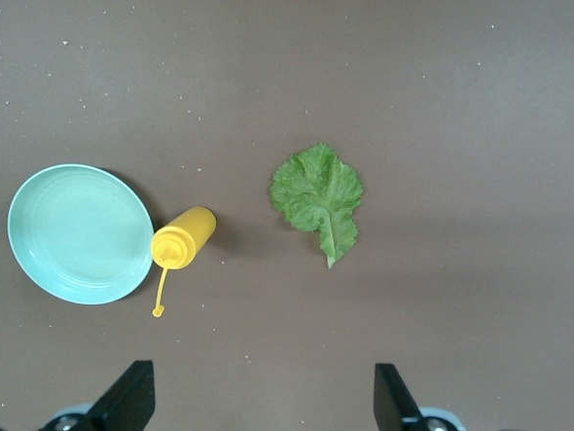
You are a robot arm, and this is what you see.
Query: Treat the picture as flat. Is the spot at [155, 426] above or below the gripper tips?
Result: The spot at [155, 426] appears below the gripper tips in the picture.
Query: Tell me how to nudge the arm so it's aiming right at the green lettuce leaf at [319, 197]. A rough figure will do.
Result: Needs 2 in right and 3 in up to point at the green lettuce leaf at [319, 197].
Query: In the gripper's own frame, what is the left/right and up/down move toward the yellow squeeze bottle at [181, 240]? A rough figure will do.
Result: 4 in left and 1 in up, roughly.
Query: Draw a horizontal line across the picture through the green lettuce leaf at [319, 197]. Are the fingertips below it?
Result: Yes.
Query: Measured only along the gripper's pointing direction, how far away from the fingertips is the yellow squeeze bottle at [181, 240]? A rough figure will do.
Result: I'd say 9 in.
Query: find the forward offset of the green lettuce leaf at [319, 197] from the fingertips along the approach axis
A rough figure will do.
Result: Still 14 in.
